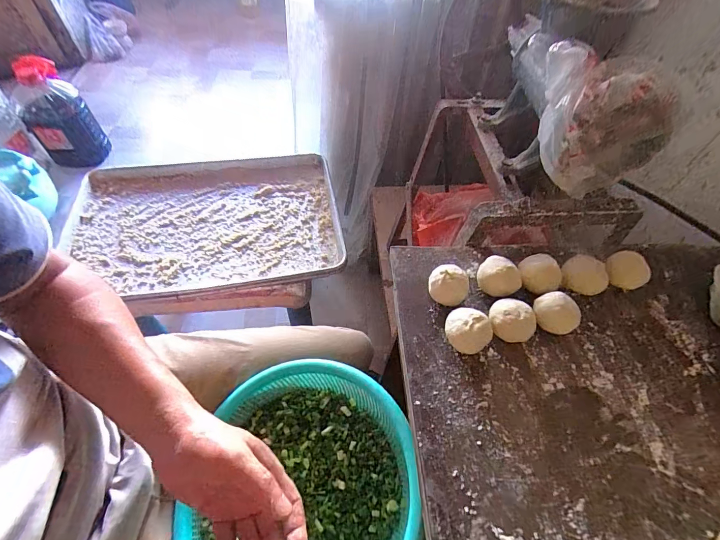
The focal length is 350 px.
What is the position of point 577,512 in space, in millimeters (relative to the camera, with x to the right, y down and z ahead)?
(195, 217, 313)

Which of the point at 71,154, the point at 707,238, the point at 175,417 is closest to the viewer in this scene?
the point at 175,417

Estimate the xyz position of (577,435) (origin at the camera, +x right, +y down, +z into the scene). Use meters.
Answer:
(0.219, 0.166, 0.351)

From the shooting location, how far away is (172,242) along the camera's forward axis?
0.843 m

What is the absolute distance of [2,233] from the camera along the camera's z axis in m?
0.253

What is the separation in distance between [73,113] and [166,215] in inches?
51.00

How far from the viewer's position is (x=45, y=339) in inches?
13.33

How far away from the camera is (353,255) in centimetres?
131.3

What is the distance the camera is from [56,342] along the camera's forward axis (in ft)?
1.107

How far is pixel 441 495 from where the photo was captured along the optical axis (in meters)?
0.315

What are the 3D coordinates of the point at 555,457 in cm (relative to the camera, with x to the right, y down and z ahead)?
(18.8, 18.1, 33.7)

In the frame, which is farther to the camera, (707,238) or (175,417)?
(707,238)

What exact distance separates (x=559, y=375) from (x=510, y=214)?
0.667 ft

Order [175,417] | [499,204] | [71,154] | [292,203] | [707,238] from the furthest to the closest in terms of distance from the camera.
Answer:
[71,154]
[292,203]
[707,238]
[499,204]
[175,417]

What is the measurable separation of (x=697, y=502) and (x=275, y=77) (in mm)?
2803

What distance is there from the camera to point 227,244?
0.843m

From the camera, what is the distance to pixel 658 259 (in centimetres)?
48.9

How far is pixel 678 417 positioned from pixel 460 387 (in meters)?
0.229

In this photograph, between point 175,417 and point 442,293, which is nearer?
point 175,417

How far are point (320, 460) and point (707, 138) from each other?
0.841m

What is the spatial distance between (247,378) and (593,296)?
1.520 ft

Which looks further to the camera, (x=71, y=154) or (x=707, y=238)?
(x=71, y=154)

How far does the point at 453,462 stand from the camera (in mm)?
331
